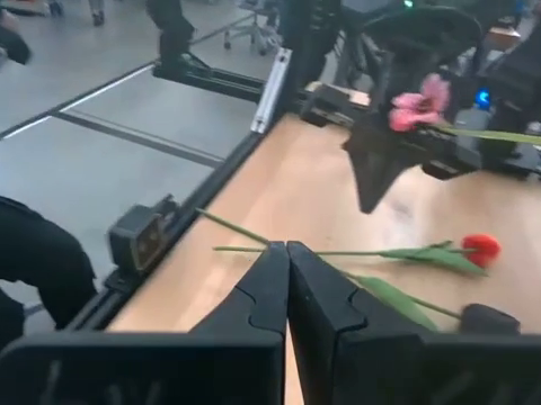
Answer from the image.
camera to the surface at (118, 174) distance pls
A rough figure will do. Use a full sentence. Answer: In camera coordinates, the surface at (118, 174) has a depth of 1.7 m.
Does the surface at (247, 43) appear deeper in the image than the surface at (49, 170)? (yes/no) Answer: yes
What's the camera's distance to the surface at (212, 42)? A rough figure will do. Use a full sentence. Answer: The picture puts the surface at (212, 42) at a depth of 3.4 m.
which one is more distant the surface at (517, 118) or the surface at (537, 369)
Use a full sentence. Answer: In this photo, of the surface at (517, 118) and the surface at (537, 369), the more distant one is the surface at (517, 118).
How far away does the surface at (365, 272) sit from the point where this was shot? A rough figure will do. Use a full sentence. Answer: The camera depth at the surface at (365, 272) is 0.4 m.
